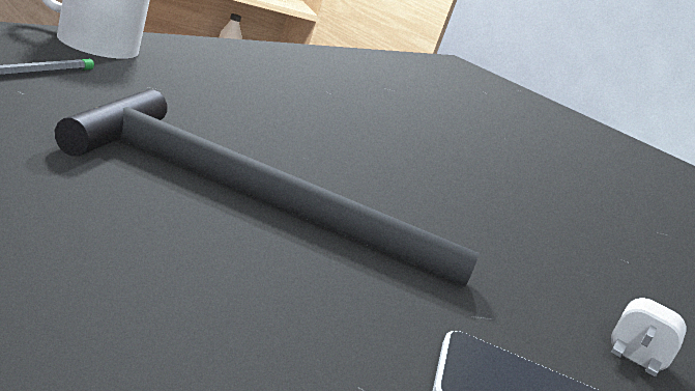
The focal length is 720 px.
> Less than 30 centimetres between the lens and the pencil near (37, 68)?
No.
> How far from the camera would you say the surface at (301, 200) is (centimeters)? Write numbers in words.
Forty-nine centimetres.
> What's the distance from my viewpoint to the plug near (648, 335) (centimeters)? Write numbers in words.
Forty-five centimetres.
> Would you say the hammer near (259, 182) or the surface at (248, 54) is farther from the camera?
The surface at (248, 54).
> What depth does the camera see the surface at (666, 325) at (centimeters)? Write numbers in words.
Forty-six centimetres.
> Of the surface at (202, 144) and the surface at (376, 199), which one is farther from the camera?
The surface at (376, 199).
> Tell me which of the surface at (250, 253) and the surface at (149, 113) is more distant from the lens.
The surface at (149, 113).
